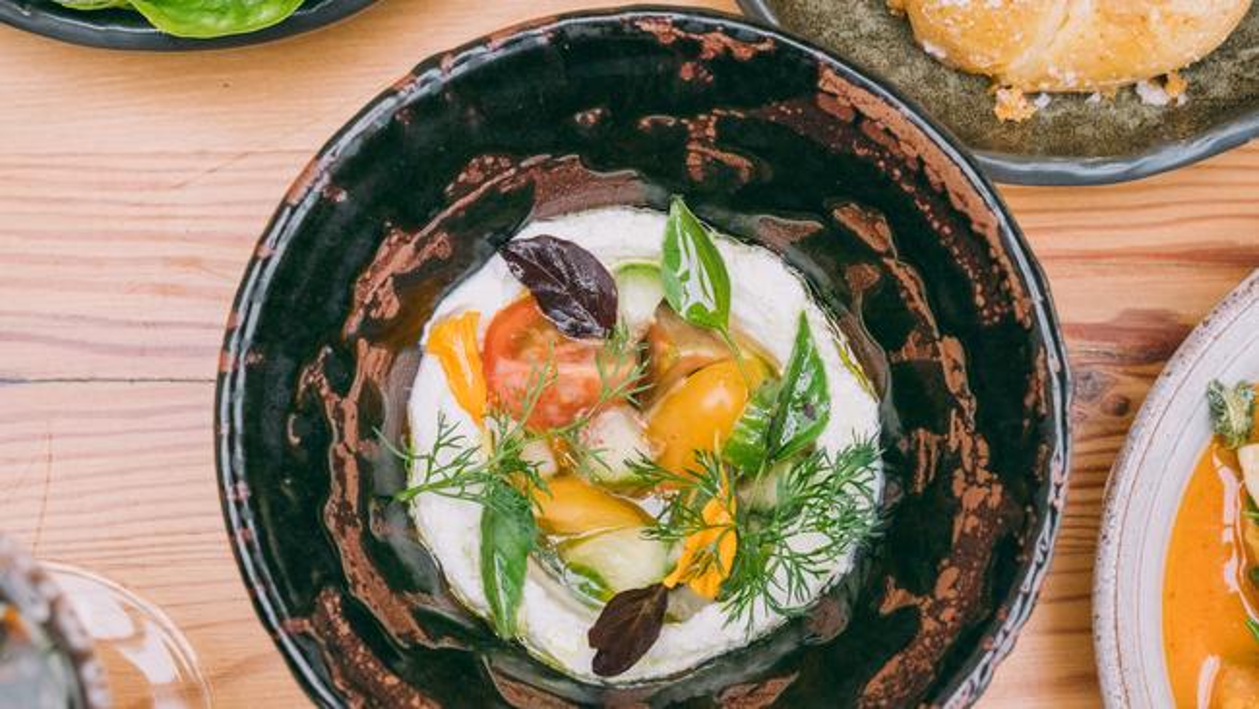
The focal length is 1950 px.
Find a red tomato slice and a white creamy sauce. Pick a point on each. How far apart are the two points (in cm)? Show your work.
Red tomato slice: at (529, 363), depth ≈ 47.7 cm
White creamy sauce: at (750, 316), depth ≈ 48.8 cm
Offset in the image plane ≈ 5.6 cm
Depth offset = 48.8 - 47.7 = 1.1 cm
Straight-line distance = √(offset in the image plane² + depth offset²) = √(5.6² + 1.1²) = 5.7 cm
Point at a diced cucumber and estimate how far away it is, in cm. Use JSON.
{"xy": [618, 558], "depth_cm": 47.0}
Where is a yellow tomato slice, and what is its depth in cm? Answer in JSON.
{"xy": [702, 413], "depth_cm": 46.7}
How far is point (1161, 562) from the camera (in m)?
0.511
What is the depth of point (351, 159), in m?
0.449
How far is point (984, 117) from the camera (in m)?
0.520
